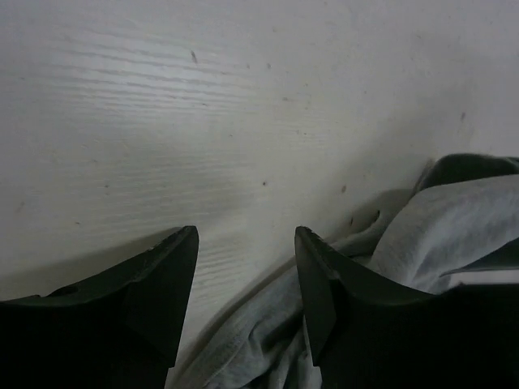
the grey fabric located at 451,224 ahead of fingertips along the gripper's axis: 2.6 cm.
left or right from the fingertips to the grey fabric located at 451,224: Right.
